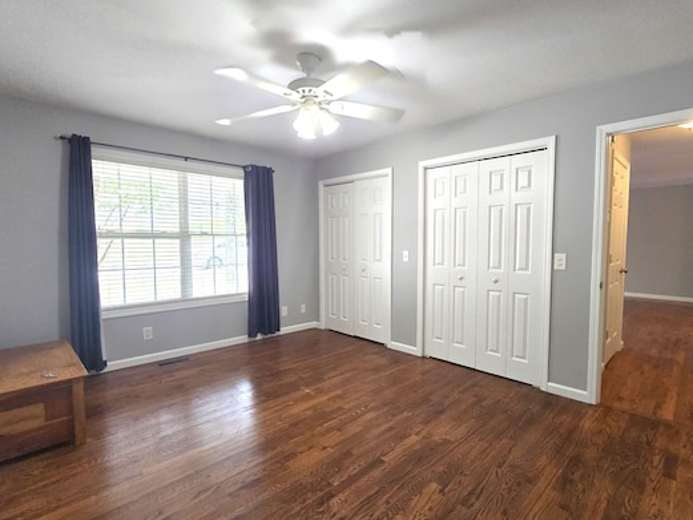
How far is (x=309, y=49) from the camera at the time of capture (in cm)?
221

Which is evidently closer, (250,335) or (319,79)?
(319,79)

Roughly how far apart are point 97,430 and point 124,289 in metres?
1.58

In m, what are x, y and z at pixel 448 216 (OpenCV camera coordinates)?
(1.04, -0.44, 3.50)

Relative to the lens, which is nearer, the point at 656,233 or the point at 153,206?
the point at 153,206

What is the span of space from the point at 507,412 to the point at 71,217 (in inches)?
156

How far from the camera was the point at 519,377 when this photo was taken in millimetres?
2997

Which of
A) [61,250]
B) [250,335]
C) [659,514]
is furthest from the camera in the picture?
[250,335]

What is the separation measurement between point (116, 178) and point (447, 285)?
3.42 m

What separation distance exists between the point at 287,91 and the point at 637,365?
13.3 ft

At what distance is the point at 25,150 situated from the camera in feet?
10.5

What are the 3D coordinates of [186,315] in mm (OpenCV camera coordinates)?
(-1743, 628, 4059)

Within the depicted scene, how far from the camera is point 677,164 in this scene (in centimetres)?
515

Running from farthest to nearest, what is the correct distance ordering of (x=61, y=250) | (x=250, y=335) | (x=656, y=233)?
(x=656, y=233), (x=250, y=335), (x=61, y=250)

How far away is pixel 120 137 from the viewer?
11.9 ft

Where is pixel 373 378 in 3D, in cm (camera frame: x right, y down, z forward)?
(26, 110, 322)

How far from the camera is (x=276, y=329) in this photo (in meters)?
4.63

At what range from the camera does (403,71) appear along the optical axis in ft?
7.94

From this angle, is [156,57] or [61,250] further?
[61,250]

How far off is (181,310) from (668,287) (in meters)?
8.76

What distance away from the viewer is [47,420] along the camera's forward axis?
7.37ft

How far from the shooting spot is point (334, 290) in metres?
4.98

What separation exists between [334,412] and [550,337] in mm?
1844
